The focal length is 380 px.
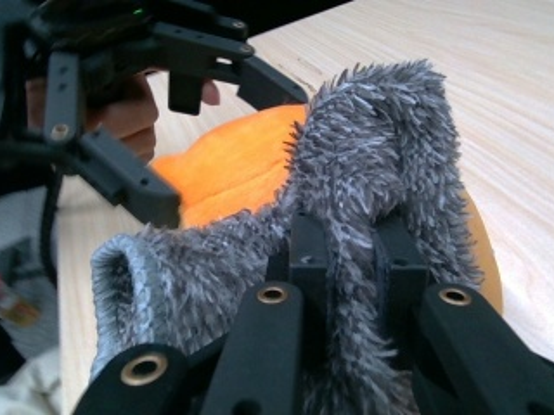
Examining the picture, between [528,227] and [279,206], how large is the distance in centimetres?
19.0

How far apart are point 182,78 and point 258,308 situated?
6.57 inches

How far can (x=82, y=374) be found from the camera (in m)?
0.215

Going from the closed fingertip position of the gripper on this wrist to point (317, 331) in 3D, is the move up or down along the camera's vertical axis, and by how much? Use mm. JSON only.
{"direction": "down", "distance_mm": 19}

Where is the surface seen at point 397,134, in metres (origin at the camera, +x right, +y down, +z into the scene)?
(0.031, -0.019, 0.096)

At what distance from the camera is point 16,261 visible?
1.314m

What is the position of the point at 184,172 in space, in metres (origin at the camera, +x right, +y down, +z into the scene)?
(-0.033, -0.013, 0.138)

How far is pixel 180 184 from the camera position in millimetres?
136

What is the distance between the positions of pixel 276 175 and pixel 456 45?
1.232ft

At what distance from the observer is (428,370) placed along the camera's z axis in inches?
2.58

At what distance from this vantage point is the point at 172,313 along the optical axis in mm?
90

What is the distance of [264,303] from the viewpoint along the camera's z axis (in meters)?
0.068

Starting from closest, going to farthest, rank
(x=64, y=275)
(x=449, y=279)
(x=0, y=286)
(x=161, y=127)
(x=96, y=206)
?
(x=449, y=279)
(x=64, y=275)
(x=96, y=206)
(x=161, y=127)
(x=0, y=286)

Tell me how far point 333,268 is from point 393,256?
14mm

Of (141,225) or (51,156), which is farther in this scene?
(141,225)

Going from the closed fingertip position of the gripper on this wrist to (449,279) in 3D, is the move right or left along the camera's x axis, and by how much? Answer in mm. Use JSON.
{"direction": "right", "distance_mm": 26}

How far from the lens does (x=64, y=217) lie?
322 millimetres

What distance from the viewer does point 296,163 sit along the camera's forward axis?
9.9cm

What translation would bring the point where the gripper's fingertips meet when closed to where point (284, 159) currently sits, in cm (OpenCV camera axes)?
(-1.4, -2.2, 1.1)

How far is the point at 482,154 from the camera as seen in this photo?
26.9cm

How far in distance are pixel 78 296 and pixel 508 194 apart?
0.955ft

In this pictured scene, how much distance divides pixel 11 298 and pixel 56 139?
3.890 feet

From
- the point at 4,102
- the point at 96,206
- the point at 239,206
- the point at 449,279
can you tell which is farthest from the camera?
the point at 96,206

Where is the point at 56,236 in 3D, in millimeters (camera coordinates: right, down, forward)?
(-175, 23, 311)

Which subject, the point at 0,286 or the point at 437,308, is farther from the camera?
the point at 0,286

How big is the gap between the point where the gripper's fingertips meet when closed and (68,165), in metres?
0.103

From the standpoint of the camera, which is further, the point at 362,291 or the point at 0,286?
the point at 0,286
